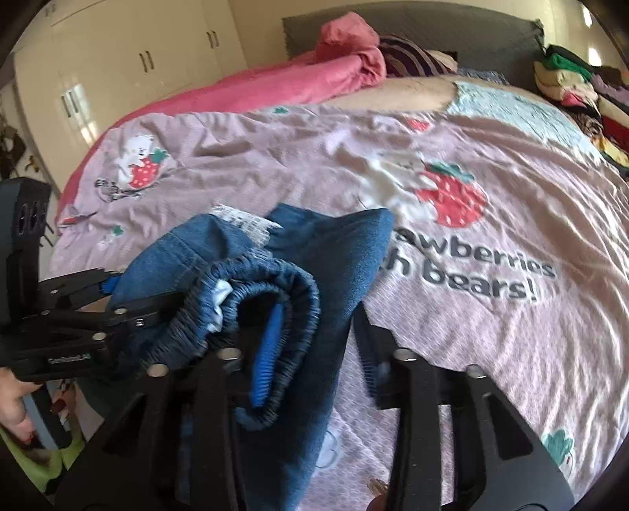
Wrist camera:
**Question:** Estimate the distance from the camera to the spot at column 177, row 208.
**Answer:** ~30.7cm

**Question:** in the picture how much farther away the spot at column 190, row 121 is than the spot at column 520, row 239
**Answer:** ~27.4cm

**Question:** Find the depth of the spot at column 153, row 111.
**Answer:** ~51.4cm

**Question:** Could you work out the distance between the spot at column 395, row 63 and the spot at column 150, row 300?
**Answer:** ~140.9cm

**Question:** So how far away from us is the spot at column 150, row 300 in this picture?
**Answer:** ~11.9cm

**Question:** Please tell me the depth of the spot at column 207, row 107 as seen from the camera.
**Answer:** ~52.6cm

**Question:** So how far away from us is the spot at column 395, row 63 in this picture?
**Answer:** ~94.2cm

